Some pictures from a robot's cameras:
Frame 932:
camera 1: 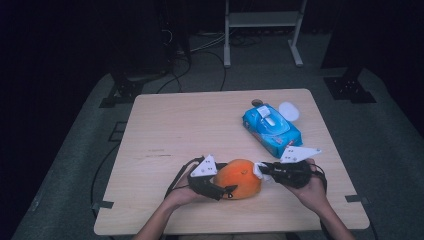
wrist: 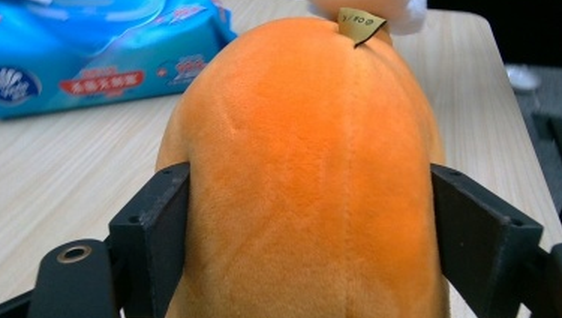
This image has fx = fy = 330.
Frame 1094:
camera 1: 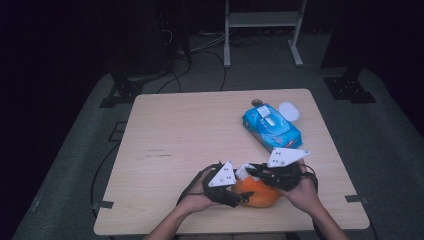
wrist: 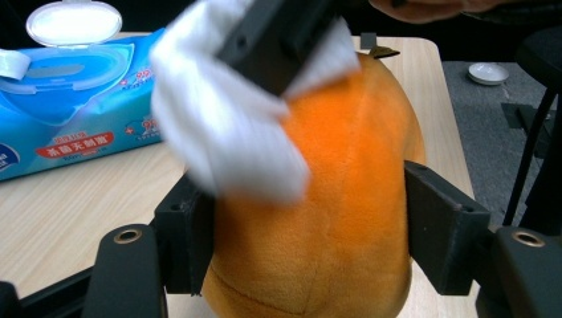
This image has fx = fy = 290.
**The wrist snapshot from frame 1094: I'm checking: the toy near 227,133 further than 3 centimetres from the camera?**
Yes.

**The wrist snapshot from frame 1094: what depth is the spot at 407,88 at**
Roughly 30.5 centimetres.

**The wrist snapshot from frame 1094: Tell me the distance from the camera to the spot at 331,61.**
The spot at 331,61 sits about 8.2 centimetres away.

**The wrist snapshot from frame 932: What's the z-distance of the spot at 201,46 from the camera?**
About 25.5 centimetres.

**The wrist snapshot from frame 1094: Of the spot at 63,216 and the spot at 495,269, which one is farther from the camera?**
The more distant is the spot at 63,216.

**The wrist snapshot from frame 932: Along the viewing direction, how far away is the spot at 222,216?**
The depth is 7.2 centimetres.

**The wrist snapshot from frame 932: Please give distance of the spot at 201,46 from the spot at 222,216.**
21.4 centimetres or so.

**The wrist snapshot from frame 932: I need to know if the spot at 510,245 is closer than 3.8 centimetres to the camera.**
No.

